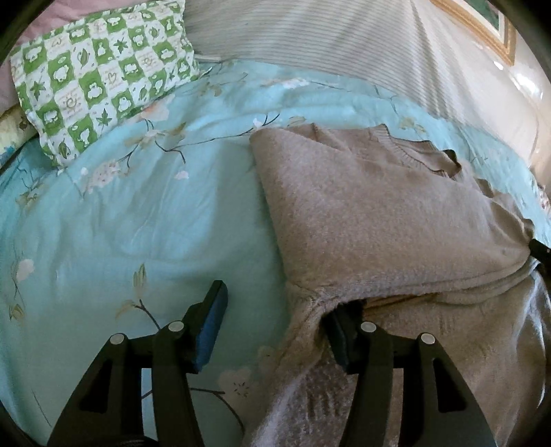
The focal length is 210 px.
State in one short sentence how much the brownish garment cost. I can't tell the garment's price from the photo.
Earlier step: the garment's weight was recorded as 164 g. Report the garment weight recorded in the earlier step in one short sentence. The recorded garment weight was 164 g.
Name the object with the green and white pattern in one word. Pillow
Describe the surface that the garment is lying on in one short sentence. It is lying on a light blue cover with a floral and branch pattern.
Work out whether the spot at pixel (249, 176) or the beige sweater near (385, 213) is the more distant one. the spot at pixel (249, 176)
